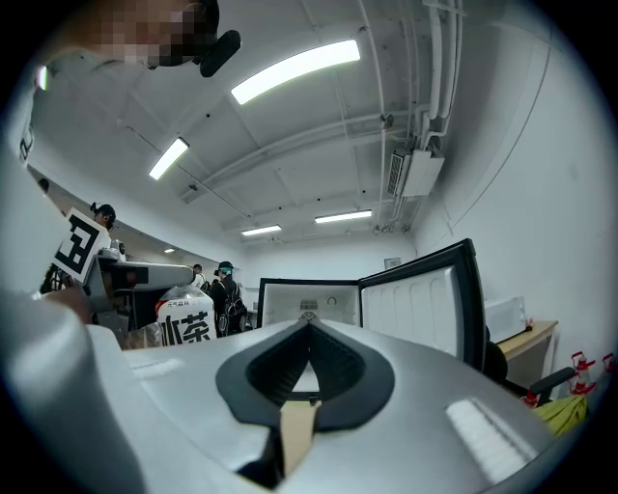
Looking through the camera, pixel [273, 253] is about 17 feet away.
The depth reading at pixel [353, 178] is 9 feet.
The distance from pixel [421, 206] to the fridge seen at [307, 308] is 12 feet.
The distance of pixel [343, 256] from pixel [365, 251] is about 2 feet.
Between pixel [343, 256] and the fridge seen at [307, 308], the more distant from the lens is pixel [343, 256].
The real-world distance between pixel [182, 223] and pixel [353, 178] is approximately 14 feet.
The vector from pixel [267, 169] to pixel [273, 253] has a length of 10 feet.
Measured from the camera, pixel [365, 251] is 14 feet away.
